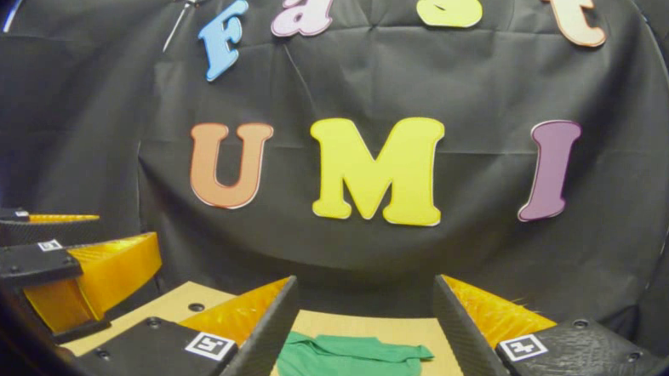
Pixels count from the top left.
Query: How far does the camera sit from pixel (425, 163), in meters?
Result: I'd estimate 0.664 meters.
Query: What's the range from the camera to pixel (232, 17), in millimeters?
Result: 837 millimeters from the camera.
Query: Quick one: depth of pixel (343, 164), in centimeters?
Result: Looks like 73.1 centimeters.
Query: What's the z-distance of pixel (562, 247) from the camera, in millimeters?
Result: Estimated at 563 millimeters.
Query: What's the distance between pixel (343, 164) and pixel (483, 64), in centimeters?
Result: 51.3 centimeters or so.
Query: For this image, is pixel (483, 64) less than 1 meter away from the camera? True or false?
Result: True.
